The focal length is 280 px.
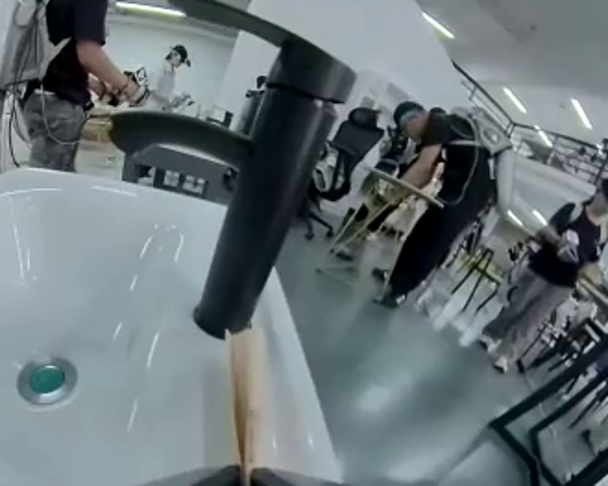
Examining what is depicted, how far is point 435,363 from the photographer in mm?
1361

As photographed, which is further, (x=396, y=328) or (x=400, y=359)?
(x=396, y=328)

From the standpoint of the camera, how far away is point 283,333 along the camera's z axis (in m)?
0.20

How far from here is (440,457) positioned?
77.5 centimetres

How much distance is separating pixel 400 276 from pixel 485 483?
1183 mm

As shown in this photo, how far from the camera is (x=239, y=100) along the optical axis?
2.84 metres

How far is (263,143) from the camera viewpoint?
152 mm

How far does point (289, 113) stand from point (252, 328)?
13.7 cm

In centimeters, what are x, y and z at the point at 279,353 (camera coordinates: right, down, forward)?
(-1.5, 7.3, 17.6)

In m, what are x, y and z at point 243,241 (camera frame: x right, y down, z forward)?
(-0.035, -0.002, 0.163)

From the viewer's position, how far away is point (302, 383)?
0.16 m

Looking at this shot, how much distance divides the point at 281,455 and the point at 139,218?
32.0 cm

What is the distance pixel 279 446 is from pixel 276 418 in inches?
0.66

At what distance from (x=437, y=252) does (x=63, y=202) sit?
174.3 centimetres

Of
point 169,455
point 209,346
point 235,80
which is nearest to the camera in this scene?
point 169,455

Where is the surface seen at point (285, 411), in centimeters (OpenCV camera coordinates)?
(-0.8, 9.2, 13.6)

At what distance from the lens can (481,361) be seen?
1.64 metres

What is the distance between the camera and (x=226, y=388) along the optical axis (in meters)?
0.14

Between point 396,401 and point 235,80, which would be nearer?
point 396,401

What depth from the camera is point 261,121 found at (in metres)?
0.15

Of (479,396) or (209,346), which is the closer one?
(209,346)

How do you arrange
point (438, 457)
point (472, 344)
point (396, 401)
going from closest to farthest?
point (438, 457) < point (396, 401) < point (472, 344)

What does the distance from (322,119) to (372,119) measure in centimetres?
250.0
